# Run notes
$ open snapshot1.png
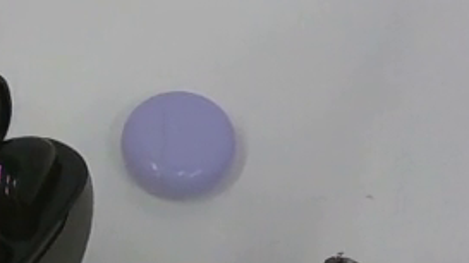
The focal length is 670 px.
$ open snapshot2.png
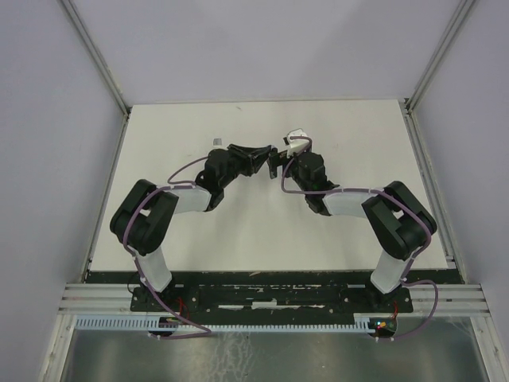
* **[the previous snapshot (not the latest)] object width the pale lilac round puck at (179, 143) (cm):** 4.9
